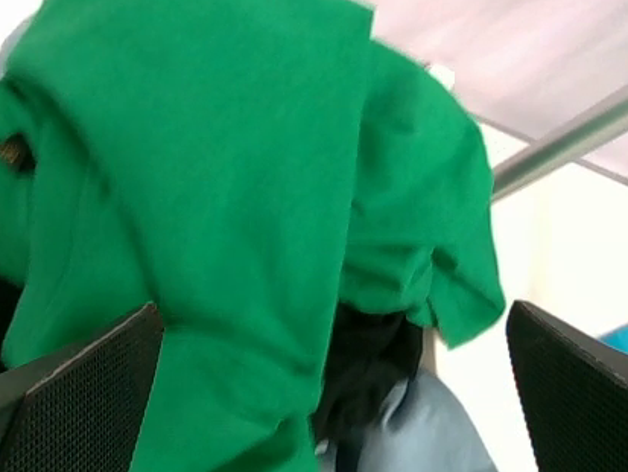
More than 400 millimeters between the camera and the green shirt located at (198, 227)?
Answer: No
What's the distance to the point at (566, 9) from the camera position? Use a full sentence.
Answer: The distance from the camera to the point at (566, 9) is 501 millimeters.
What is the depth value of the point at (221, 417)? Use a full sentence.
Answer: The range from the camera to the point at (221, 417) is 222 millimeters.
Depth check: which is nearer the camera, the point at (519, 280) or the point at (196, 105)? Use a full sentence.
Answer: In the depth comparison of the point at (519, 280) and the point at (196, 105), the closer one is the point at (196, 105).
I want to know how far the point at (417, 8) is from the camera. Use a full sentence.
Answer: The distance between the lens and the point at (417, 8) is 511 millimeters.
The point at (599, 23) closer than 300 millimeters to the lens?
Answer: No
